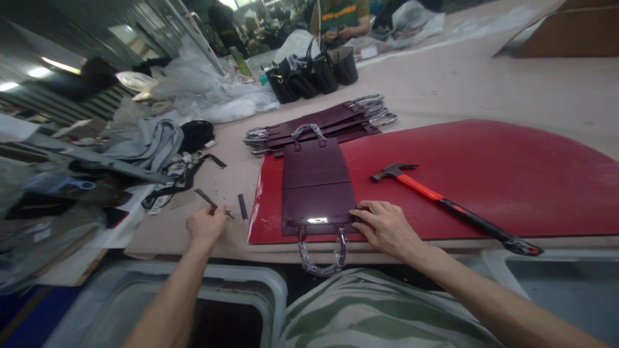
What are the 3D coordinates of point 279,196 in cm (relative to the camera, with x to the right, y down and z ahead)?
(-6.3, 8.1, 42.4)

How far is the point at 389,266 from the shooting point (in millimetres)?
344

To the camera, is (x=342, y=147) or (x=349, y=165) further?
(x=342, y=147)

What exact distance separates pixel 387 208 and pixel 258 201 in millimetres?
322

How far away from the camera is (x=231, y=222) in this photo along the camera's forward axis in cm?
43.2

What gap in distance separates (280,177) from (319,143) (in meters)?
0.20

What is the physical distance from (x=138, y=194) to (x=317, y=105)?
2.869ft

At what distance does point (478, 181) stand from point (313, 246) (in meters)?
0.40

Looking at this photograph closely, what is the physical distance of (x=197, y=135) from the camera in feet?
2.44

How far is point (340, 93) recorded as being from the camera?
743 millimetres

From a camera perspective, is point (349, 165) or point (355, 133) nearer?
point (349, 165)

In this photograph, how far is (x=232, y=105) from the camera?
0.79m

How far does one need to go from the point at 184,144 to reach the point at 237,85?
49.5 centimetres

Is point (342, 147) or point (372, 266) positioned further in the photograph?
point (342, 147)

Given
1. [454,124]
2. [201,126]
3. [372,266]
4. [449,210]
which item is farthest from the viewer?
[201,126]

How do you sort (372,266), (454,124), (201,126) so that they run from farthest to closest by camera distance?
(201,126), (454,124), (372,266)

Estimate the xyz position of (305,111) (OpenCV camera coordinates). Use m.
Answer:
(0.012, -0.391, 0.721)

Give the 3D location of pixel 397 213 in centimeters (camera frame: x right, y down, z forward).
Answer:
(18.3, 10.1, 29.4)

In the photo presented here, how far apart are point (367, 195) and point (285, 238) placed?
235mm

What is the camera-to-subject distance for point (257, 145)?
23.25 inches

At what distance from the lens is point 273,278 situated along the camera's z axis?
0.40m

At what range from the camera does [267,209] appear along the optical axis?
16.14 inches

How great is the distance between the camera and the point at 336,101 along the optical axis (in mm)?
714
